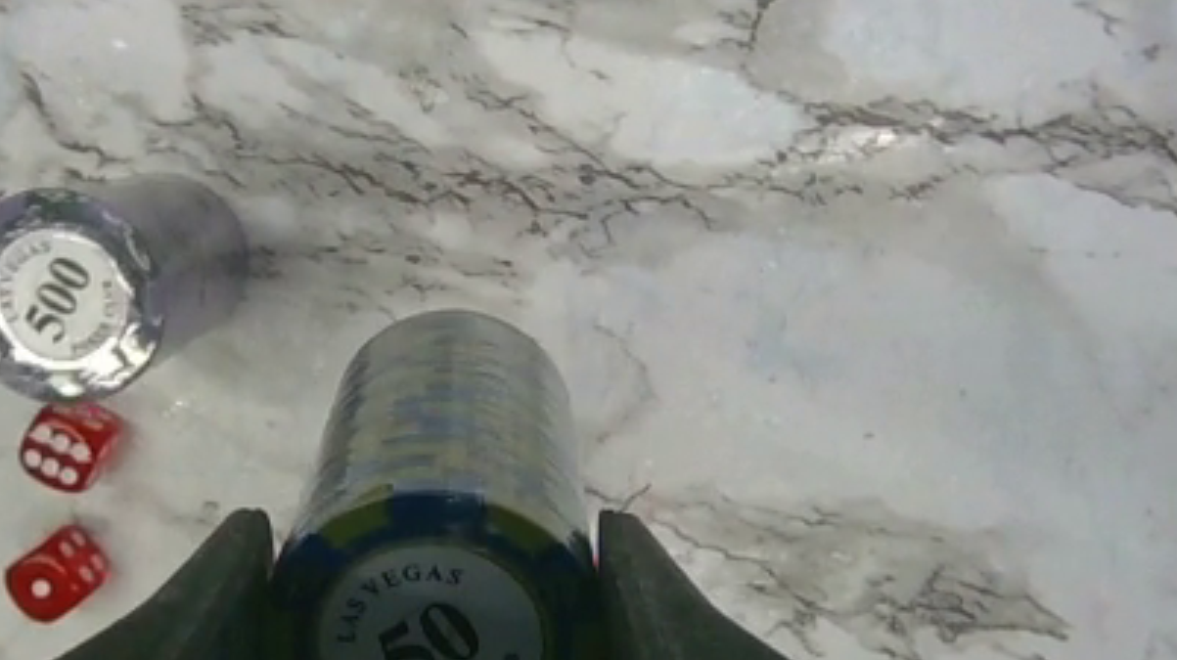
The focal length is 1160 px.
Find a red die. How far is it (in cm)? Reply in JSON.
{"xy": [48, 582], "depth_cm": 27.6}
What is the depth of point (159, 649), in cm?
9.8
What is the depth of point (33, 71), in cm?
26.6
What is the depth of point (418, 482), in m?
0.130
